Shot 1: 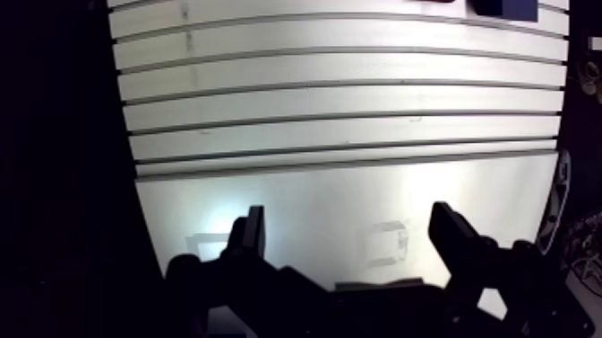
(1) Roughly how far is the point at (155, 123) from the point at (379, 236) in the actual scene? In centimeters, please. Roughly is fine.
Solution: 42
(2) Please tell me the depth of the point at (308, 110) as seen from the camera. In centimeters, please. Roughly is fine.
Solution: 50
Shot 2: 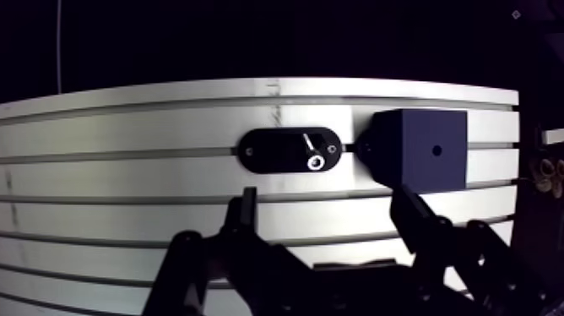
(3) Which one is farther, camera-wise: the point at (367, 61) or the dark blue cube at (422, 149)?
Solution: point at (367, 61)
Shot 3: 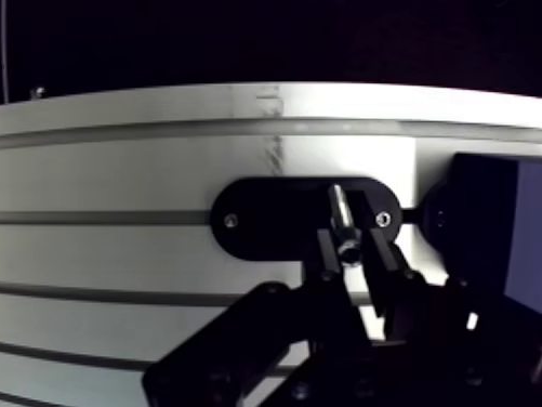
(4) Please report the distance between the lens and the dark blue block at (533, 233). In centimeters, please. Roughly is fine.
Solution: 16
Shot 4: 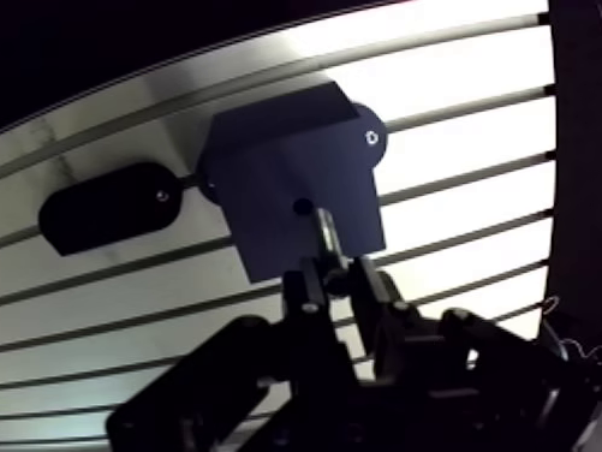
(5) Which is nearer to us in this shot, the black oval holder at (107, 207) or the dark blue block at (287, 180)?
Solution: dark blue block
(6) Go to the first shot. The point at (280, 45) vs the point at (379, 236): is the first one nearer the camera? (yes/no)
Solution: Yes.
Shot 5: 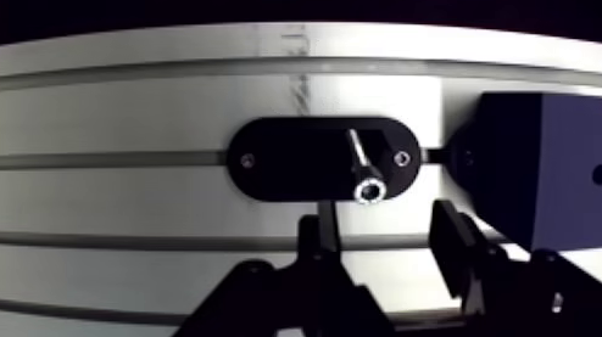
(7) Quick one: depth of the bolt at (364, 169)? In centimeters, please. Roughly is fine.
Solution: 21
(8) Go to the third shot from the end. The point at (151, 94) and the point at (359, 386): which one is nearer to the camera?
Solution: point at (359, 386)
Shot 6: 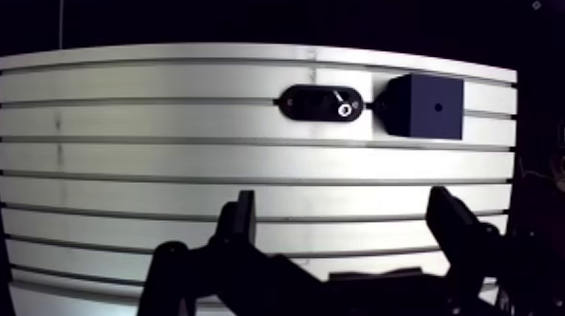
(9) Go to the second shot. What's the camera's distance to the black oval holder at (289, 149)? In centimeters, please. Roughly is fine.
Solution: 32
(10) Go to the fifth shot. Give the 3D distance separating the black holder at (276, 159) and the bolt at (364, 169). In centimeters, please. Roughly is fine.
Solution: 5
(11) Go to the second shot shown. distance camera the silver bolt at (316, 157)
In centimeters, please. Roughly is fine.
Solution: 32
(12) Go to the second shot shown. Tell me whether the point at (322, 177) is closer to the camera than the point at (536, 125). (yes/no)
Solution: Yes.
